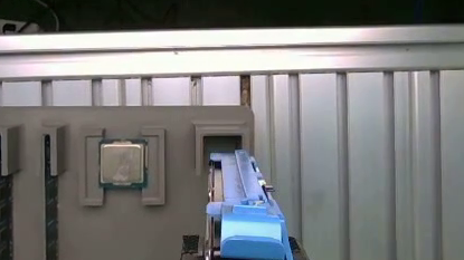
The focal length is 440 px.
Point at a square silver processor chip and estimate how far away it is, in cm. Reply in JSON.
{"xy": [123, 165], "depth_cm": 33.6}
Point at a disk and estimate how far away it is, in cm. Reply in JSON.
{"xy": [239, 191], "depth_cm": 17.7}
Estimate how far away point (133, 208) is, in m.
0.347
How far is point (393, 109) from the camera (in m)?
0.368
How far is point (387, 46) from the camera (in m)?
0.367
